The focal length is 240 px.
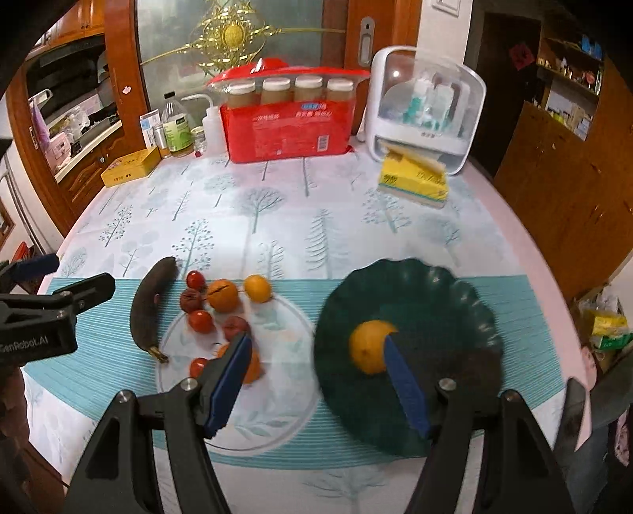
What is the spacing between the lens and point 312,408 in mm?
219

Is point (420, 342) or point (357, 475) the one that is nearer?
point (357, 475)

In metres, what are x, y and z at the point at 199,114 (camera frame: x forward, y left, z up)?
(0.484, 0.312, 0.419)

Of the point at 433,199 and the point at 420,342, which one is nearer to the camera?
the point at 420,342

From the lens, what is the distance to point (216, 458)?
0.176 meters

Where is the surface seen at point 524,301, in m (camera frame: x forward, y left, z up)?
(0.296, -0.351, -0.051)

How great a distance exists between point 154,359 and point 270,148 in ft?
1.514

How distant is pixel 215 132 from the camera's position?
0.495 meters

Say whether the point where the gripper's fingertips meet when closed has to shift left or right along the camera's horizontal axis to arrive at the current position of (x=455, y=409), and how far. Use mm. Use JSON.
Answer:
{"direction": "right", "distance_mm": 43}

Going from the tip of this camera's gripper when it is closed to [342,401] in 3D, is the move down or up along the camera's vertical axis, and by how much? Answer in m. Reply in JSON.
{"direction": "down", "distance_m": 0.087}

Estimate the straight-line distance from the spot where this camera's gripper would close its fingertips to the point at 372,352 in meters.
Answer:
0.100

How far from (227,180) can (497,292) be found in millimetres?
547

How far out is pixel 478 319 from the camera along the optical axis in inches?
10.26

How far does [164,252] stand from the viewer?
33.5cm

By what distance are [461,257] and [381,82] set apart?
0.377 meters

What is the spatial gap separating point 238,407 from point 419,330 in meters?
0.222

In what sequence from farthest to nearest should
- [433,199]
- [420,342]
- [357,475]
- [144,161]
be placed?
1. [144,161]
2. [433,199]
3. [420,342]
4. [357,475]

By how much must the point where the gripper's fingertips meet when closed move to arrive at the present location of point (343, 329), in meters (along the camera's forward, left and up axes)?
(0.127, -0.027, -0.026)

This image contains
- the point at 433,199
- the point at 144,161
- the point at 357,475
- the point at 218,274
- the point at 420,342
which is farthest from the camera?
the point at 144,161

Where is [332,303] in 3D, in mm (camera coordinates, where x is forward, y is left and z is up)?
(265, -16, -35)

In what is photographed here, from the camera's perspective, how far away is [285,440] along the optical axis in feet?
0.645

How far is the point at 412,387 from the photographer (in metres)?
0.077

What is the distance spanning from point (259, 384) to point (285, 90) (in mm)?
496

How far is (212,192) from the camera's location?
43.1 cm

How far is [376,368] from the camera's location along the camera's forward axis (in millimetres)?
211

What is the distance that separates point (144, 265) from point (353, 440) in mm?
383

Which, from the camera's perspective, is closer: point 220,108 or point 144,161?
point 220,108
